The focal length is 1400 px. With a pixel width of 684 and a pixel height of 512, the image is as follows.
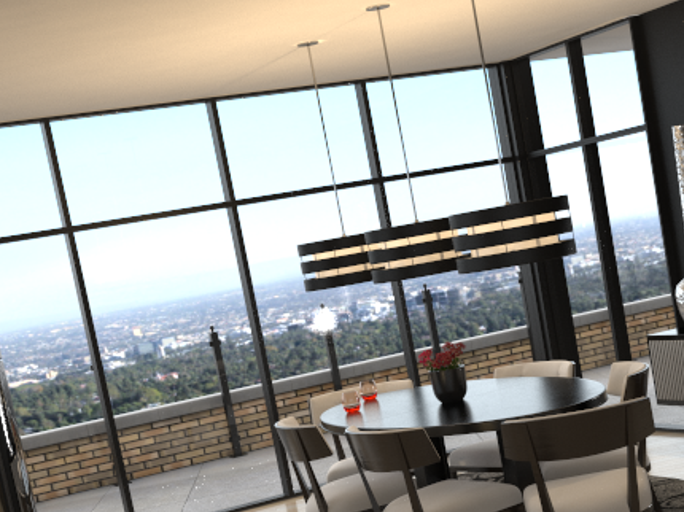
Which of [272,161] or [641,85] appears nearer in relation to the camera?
[641,85]

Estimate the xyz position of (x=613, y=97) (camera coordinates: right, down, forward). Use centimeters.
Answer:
(181, -105, 944)

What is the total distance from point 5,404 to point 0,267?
5.17 metres

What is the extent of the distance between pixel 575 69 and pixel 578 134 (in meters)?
0.45

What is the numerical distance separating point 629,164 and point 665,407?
1.66m

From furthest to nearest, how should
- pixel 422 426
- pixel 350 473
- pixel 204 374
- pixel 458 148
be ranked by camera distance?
pixel 458 148, pixel 204 374, pixel 350 473, pixel 422 426

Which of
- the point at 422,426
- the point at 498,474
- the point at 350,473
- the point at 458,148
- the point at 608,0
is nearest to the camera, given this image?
the point at 422,426

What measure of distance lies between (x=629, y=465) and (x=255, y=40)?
3.12 meters

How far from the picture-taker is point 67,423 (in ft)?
29.9

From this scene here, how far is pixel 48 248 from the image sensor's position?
30.0 ft

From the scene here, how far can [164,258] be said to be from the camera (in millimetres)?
9429

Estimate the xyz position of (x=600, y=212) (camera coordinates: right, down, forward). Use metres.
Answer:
(1.79, -0.31, 9.75)

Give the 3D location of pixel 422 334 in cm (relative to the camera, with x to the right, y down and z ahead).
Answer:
(58, 57, 1012)

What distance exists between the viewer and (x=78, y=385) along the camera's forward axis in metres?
9.15

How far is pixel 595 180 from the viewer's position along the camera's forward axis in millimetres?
9751

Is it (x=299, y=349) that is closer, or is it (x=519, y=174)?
(x=299, y=349)

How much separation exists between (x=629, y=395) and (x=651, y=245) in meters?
2.96

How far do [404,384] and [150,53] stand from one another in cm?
234

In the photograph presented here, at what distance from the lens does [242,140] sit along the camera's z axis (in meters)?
9.70

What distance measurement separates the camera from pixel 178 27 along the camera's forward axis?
673 cm

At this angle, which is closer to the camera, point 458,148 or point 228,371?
point 228,371

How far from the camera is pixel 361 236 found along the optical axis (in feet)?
25.1

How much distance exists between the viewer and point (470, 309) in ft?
33.8
